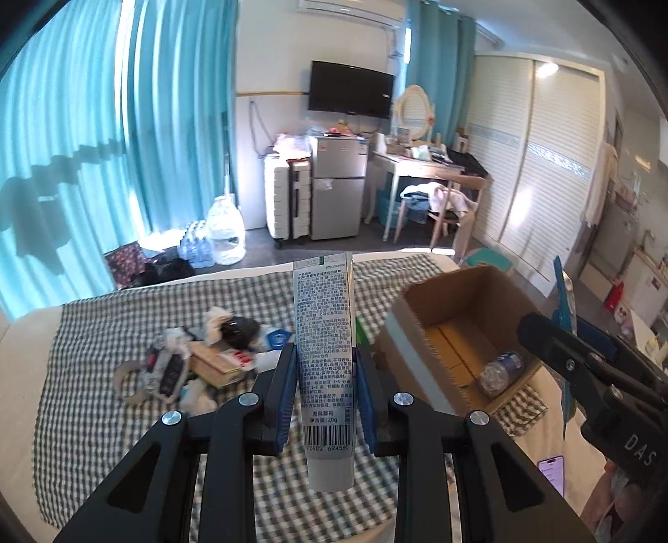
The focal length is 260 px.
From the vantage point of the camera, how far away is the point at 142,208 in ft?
5.622

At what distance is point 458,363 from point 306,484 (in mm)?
359

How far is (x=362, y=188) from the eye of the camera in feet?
6.079

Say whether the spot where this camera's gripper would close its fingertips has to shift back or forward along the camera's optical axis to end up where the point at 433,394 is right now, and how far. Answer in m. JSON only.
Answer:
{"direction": "forward", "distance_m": 0.164}

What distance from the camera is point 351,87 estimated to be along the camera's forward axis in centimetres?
158.0

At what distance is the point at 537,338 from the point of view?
0.299ft

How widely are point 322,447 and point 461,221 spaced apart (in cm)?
184.9

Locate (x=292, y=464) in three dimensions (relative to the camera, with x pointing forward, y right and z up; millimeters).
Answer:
(308, -46, -258)

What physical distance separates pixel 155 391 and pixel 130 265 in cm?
155.5

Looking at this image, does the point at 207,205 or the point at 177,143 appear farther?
the point at 207,205

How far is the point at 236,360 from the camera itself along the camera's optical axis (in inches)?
15.89

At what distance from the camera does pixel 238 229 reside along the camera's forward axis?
1.668m

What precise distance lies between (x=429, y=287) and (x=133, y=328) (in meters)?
0.614

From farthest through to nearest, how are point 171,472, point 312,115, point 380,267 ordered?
point 312,115 > point 380,267 > point 171,472

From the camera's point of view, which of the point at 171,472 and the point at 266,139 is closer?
the point at 171,472

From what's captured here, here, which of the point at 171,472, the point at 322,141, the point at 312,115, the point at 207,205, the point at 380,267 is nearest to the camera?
the point at 171,472

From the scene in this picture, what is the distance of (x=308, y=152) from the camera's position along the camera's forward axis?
1.617 meters

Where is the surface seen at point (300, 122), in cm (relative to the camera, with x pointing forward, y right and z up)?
(172.7, -18.6, 129.0)

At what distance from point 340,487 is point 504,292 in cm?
50.2

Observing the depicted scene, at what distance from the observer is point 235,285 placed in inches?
21.94

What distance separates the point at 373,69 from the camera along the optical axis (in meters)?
1.542

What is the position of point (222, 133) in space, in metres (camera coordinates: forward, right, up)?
(1.641, -0.792, 1.200)

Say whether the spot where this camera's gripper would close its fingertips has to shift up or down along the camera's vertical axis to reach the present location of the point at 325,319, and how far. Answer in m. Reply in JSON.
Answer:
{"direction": "up", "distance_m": 0.019}

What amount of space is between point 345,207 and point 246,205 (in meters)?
0.820

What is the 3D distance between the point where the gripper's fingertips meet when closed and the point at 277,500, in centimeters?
29.8

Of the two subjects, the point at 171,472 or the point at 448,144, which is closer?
the point at 171,472

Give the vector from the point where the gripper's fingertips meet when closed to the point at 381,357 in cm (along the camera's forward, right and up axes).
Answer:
(29.2, 9.9, -8.7)
